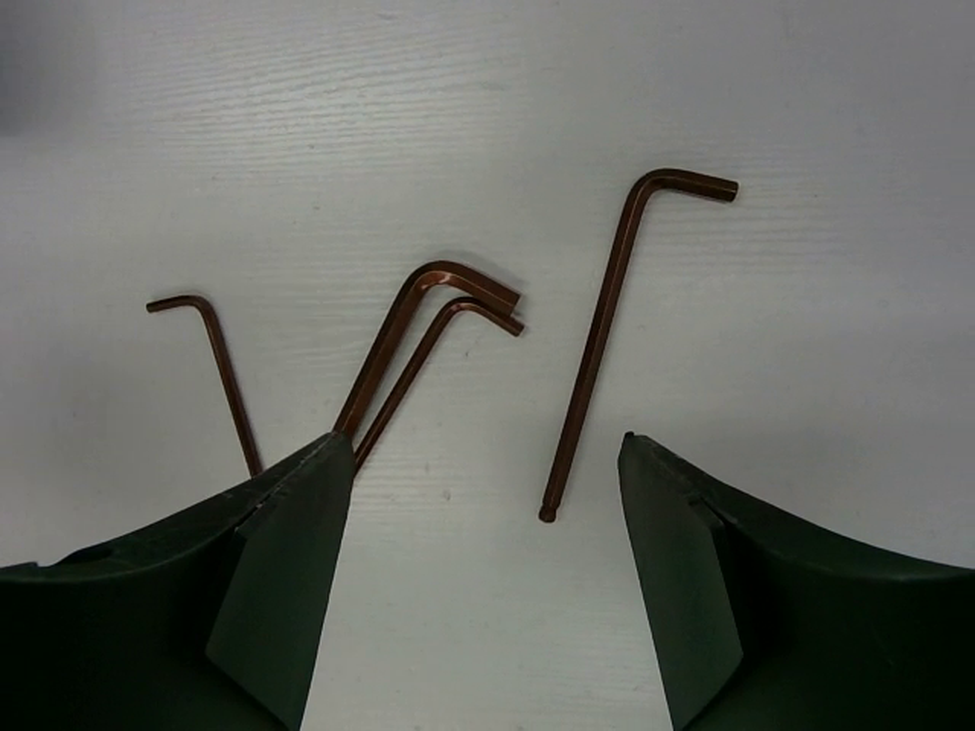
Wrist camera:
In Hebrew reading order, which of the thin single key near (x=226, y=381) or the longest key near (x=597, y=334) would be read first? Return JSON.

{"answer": "the longest key"}

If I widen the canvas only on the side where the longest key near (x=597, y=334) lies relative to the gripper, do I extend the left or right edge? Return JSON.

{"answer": "right"}

